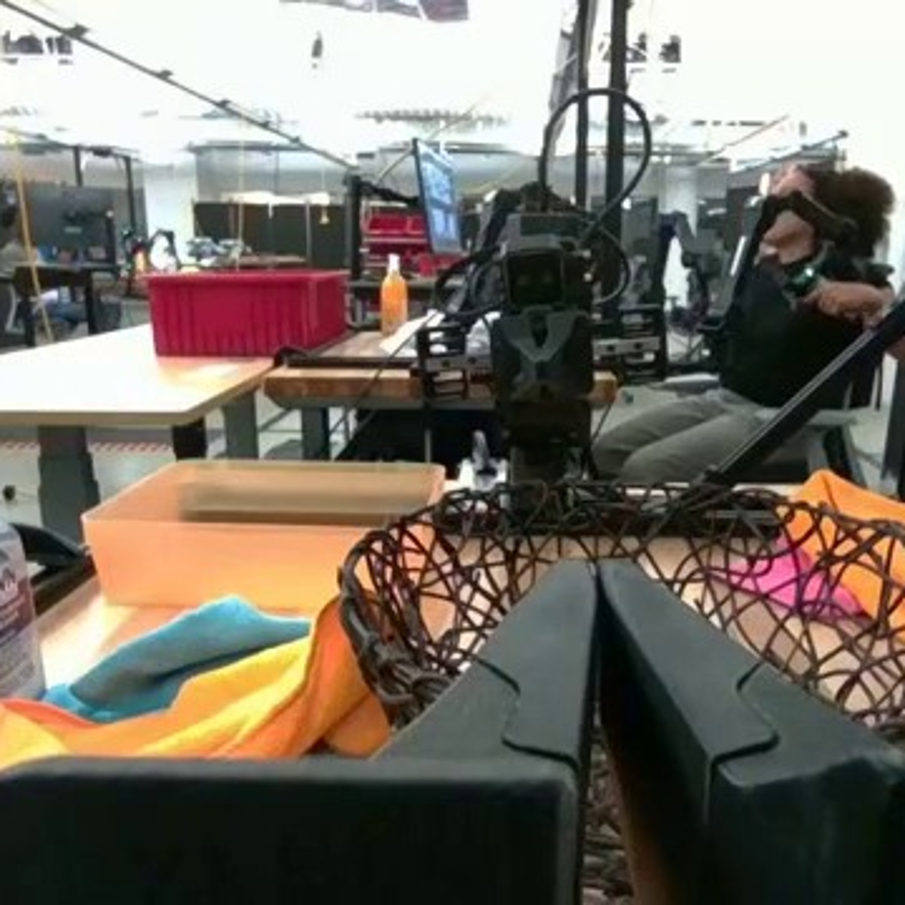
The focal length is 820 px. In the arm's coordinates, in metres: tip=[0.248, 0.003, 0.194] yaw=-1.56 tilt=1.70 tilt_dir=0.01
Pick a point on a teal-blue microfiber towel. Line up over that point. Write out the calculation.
Teal-blue microfiber towel: pixel (227, 629)
Spot straight below the gripper: below the picture
Offset right in the picture: about -0.178 m
Offset up in the picture: about 0.315 m
Picture right, in the arm's axes = (cos(yaw), sin(yaw)) = (cos(-1.56), sin(-1.56)) = (0.011, -1.000)
Picture up, in the arm's axes = (-sin(yaw), cos(yaw)) = (1.000, 0.011)
Move = offset right * picture right + offset up * picture up = -0.178 * (0.011, -1.000) + 0.315 * (1.000, 0.011) = (0.313, 0.181) m
Goal = tip + move = (0.248, 0.003) + (0.313, 0.181) = (0.561, 0.184) m
Length of the move = sqrt(0.313^2 + 0.181^2) = 0.362 m
Lined up to begin with (within 0.02 m)? 0.362 >= 0.02, so no
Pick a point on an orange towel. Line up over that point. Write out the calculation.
Orange towel: pixel (282, 702)
Spot straight below the gripper: below the picture
Offset right in the picture: about -0.127 m
Offset up in the picture: about 0.248 m
Picture right, in the arm's axes = (cos(yaw), sin(yaw)) = (cos(-1.56), sin(-1.56)) = (0.011, -1.000)
Picture up, in the arm's axes = (-sin(yaw), cos(yaw)) = (1.000, 0.011)
Move = offset right * picture right + offset up * picture up = -0.127 * (0.011, -1.000) + 0.248 * (1.000, 0.011) = (0.247, 0.130) m
Goal = tip + move = (0.248, 0.003) + (0.247, 0.130) = (0.495, 0.133) m
Length of the move = sqrt(0.247^2 + 0.130^2) = 0.279 m
Lined up to begin with (within 0.02 m)? 0.279 >= 0.02, so no
